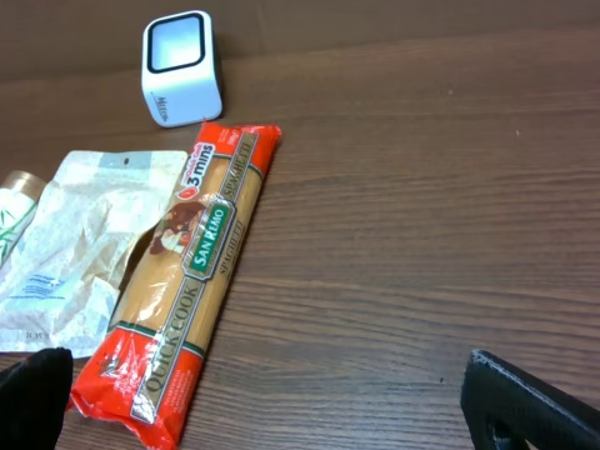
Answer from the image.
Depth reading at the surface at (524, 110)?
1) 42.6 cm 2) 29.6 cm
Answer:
1) 42.6 cm
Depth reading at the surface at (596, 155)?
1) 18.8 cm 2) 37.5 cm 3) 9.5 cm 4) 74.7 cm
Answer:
2) 37.5 cm
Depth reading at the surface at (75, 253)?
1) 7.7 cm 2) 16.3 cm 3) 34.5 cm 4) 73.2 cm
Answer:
3) 34.5 cm
